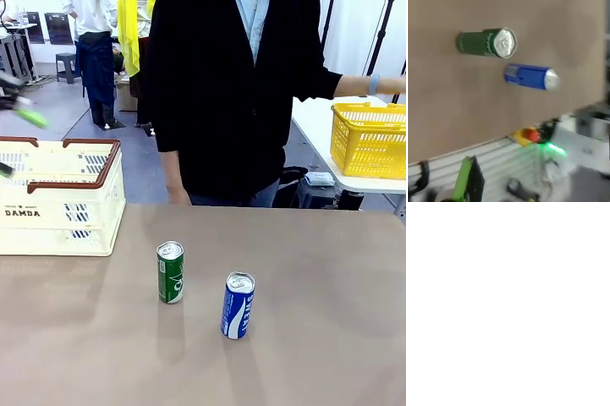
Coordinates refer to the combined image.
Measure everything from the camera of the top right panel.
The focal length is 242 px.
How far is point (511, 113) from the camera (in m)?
0.67
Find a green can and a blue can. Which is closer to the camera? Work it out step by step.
Green can: at (484, 43), depth ≈ 42.9 cm
Blue can: at (531, 76), depth ≈ 55.5 cm
Comparison: 42.9 < 55.5
Closer to the camera: green can
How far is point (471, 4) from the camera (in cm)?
52.4
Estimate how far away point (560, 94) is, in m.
0.86
